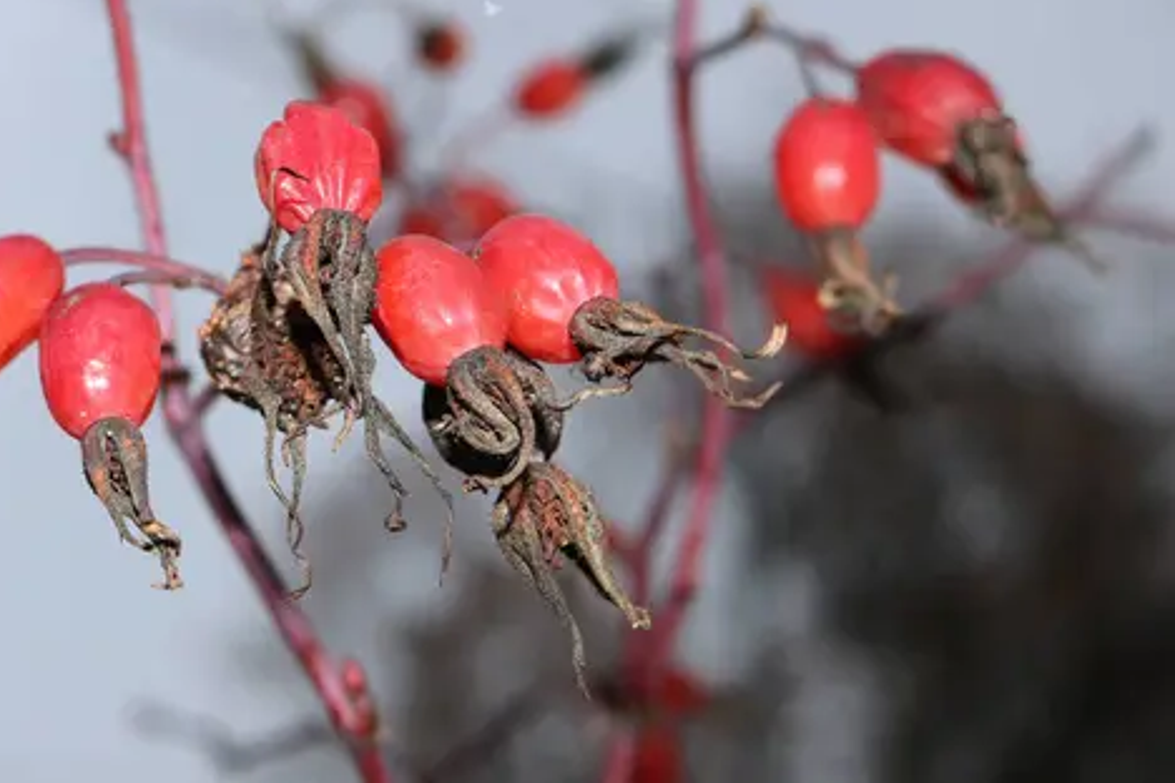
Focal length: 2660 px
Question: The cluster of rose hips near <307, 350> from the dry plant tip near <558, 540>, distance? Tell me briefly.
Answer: That's roughly 3.2 cm.

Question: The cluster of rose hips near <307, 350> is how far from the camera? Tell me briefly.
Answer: The depth is 26.8 cm.

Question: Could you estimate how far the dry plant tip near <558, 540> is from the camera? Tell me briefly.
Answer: Close to 26.5 cm.

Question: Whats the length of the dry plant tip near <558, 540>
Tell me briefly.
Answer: around 2.3 cm

